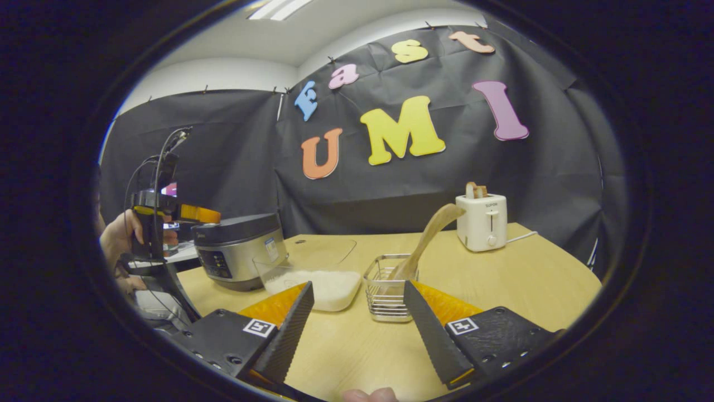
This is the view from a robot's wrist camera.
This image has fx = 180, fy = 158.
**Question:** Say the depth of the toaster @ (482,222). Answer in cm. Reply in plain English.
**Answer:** Roughly 40.5 cm from the viewpoint.

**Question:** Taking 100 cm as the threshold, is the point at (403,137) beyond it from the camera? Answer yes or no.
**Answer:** No.

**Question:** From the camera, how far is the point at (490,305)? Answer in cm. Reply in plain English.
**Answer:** 21.2 cm.

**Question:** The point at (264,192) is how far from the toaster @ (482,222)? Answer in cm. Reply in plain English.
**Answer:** The distance is about 132.0 cm.

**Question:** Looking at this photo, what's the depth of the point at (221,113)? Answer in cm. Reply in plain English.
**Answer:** Roughly 80.6 cm from the viewpoint.

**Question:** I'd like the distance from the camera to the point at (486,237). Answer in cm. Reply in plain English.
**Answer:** 40.6 cm, roughly.

